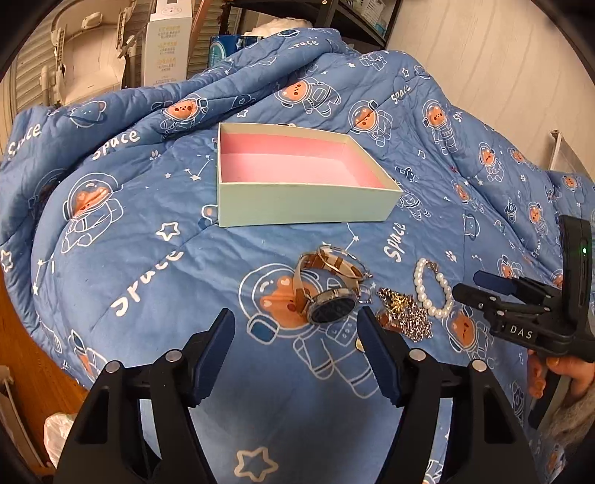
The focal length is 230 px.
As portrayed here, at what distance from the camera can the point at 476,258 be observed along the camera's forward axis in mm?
289

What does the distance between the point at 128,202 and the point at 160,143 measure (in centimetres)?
13.6

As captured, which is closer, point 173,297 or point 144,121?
point 173,297

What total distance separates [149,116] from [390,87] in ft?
1.46

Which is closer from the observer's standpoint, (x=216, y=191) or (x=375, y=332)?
(x=375, y=332)

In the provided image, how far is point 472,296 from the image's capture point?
6.44 inches

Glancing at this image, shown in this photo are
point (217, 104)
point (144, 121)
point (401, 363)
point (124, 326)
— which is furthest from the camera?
point (217, 104)

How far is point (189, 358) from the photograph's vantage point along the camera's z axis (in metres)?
0.07

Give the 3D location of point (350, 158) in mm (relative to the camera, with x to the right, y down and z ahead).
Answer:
(83, -143, 326)

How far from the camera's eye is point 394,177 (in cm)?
37.3

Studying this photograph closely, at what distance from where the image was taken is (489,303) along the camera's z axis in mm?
142

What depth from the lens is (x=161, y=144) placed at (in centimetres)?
26.5

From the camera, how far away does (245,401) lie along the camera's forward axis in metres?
0.11

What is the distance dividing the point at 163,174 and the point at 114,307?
17.2 centimetres

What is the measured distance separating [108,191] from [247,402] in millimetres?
249

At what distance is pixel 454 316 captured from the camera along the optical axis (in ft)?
0.67

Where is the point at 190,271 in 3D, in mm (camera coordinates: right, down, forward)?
(-83, 16, 163)
